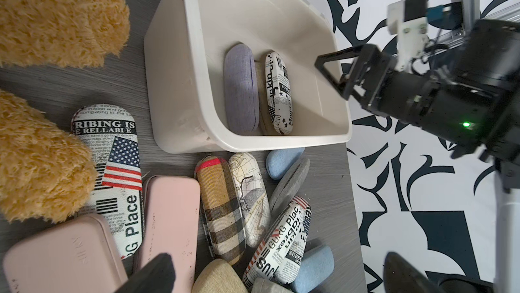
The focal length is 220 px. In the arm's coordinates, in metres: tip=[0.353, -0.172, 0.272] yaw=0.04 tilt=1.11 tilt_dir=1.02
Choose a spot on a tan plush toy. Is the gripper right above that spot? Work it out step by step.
Tan plush toy: pixel (23, 6)
Spot straight below the gripper: (120, 247)
Error right in the picture ≈ -0.113 m
Error up in the picture ≈ 0.146 m
Picture right, in the arm's axes = (cos(yaw), sin(yaw)) = (cos(0.04), sin(0.04)) = (0.999, 0.040)
Picture up, in the arm's axes = (-sin(yaw), cos(yaw)) = (-0.040, 0.999)
Move = error right × picture right + error up × picture up = -0.113 × (0.999, 0.040) + 0.146 × (-0.040, 0.999) = (-0.119, 0.141) m
Target = tip + move = (0.353, -0.172) + (-0.119, 0.141) = (0.234, -0.031) m
Length of the move = √((-0.119)² + 0.141²) = 0.185 m
Lined up (within 0.02 m)? 0.185 ≥ 0.02, so no
